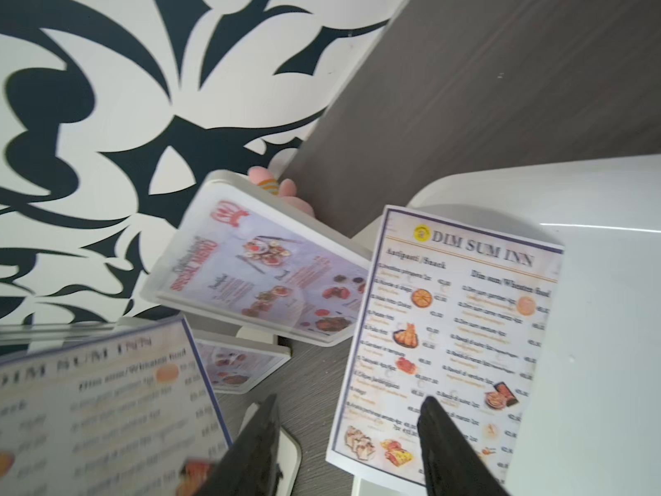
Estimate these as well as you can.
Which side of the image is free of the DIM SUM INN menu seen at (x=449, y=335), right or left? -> left
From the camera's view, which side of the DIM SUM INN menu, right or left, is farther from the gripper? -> right
